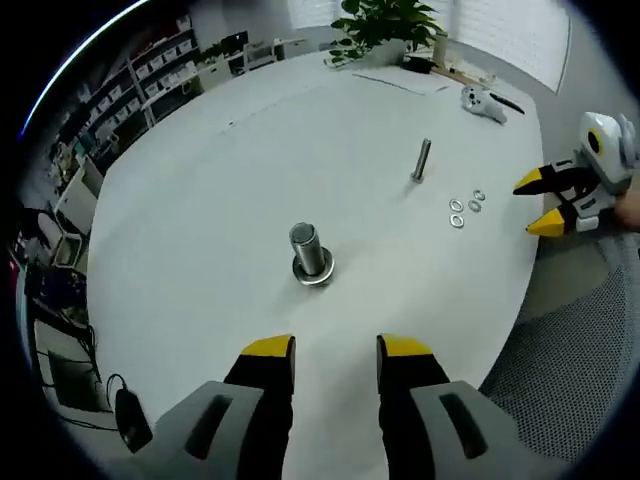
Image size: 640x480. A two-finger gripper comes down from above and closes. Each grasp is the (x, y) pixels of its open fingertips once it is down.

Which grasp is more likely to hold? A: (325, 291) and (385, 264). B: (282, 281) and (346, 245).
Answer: B

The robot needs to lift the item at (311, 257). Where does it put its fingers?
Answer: [[286, 264], [334, 247]]

